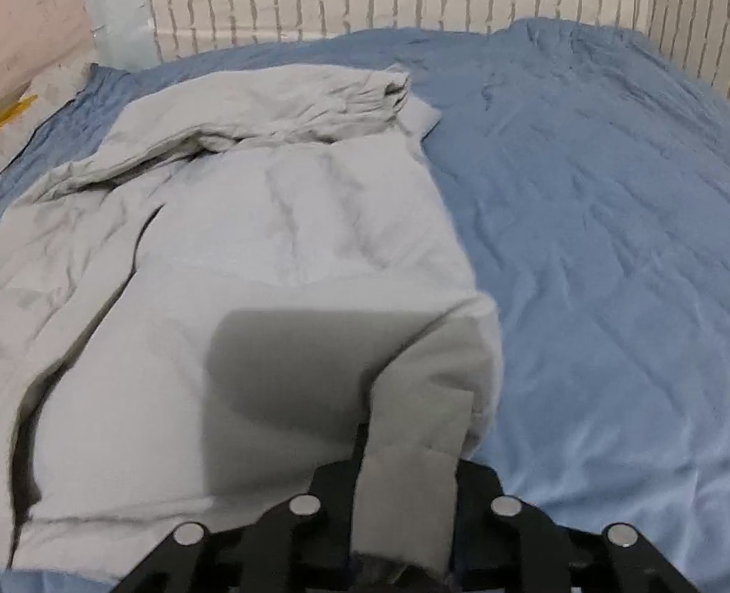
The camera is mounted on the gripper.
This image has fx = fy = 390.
### For the point at (595,34) and the point at (134,250), how much farther from the camera is the first, in cm? Roughly is fine. Reply in plain English.
The depth of the point at (595,34) minus the depth of the point at (134,250) comes out to 63 cm.

### Which of the point at (328,177) and the point at (442,495) is at the greater distance from the camera? Reply in plain English.
Of the point at (328,177) and the point at (442,495), the one farther from the camera is the point at (328,177).

### Camera distance of the point at (685,195), in cm? Roughly is fine. Reply in plain English.
From the viewpoint of this photo, the point at (685,195) is 33 cm away.

### Estimate how far the point at (650,377) lies from the point at (328,177) in the physical scene. Give it in cm. Roughly is fine. Reply in plain English.
The straight-line distance between the point at (328,177) and the point at (650,377) is 24 cm.

### Next, the distance between the point at (134,250) and the point at (442,495). Give it in cm. Roughly is fine. Reply in plain English.
distance from the point at (134,250) to the point at (442,495) is roughly 23 cm

### the depth at the point at (541,523), in cm? Roughly is fine. Reply in plain English.
The point at (541,523) is at a depth of 6 cm.

### How far away from the viewer does the point at (650,377) sit, in cm? Roughly is fine. Reply in plain English.
Looking through the camera, the point at (650,377) is about 18 cm away.

